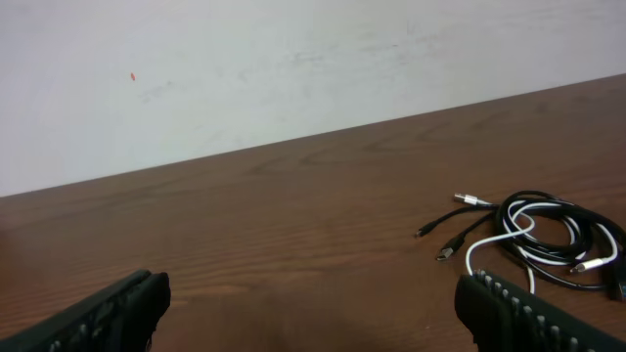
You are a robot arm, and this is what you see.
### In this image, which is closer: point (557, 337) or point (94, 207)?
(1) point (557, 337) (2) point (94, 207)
1

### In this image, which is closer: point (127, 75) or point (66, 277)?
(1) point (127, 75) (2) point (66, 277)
2

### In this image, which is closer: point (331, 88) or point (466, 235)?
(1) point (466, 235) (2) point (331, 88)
1

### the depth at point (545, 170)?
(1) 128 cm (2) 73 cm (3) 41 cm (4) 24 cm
3

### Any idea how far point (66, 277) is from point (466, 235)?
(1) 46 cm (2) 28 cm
1

